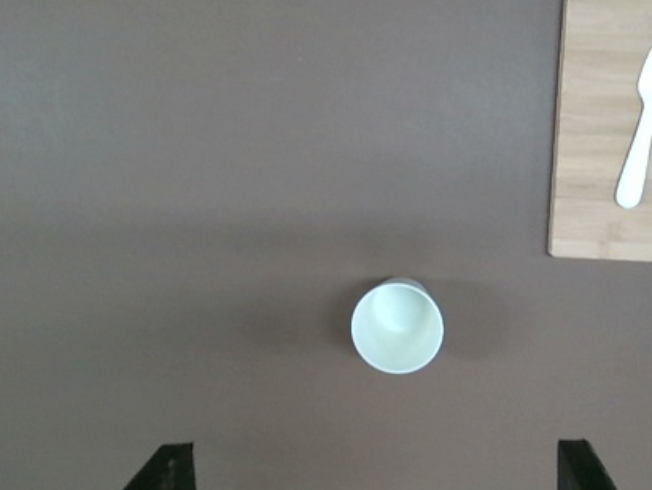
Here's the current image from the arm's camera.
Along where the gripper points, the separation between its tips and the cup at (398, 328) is 37.7 centimeters.
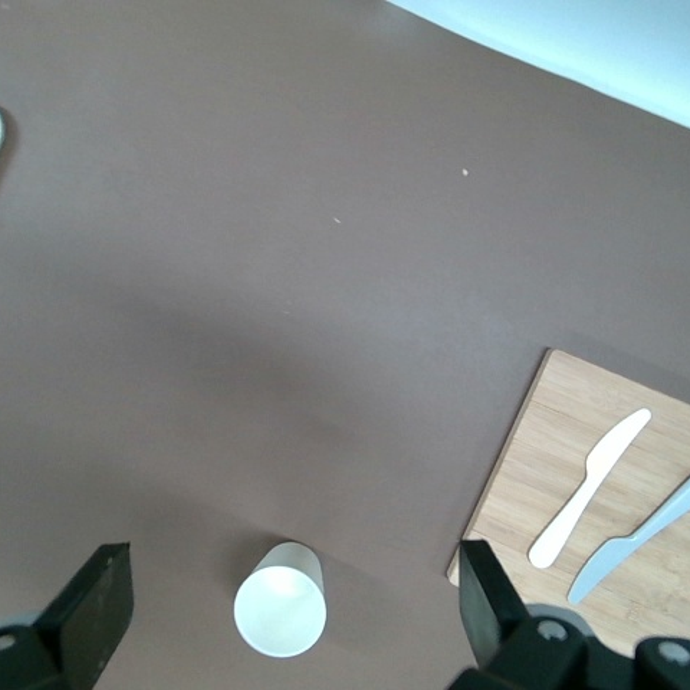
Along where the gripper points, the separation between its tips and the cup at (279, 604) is 30.7 centimeters.
